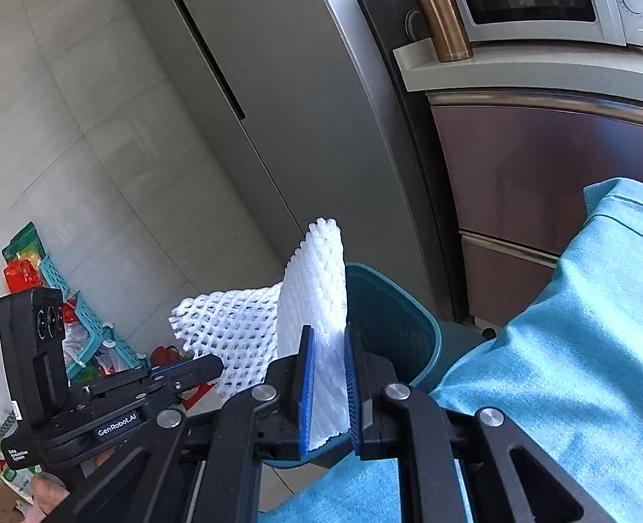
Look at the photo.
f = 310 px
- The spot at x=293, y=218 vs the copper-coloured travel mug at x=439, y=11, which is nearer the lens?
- Looks like the copper-coloured travel mug at x=439, y=11.
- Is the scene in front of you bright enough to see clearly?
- Yes, it is well lit.
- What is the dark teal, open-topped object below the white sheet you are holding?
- It is a plastic bin.
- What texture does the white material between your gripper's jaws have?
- It has a bumpy texture with a regular pattern of small raised dots.
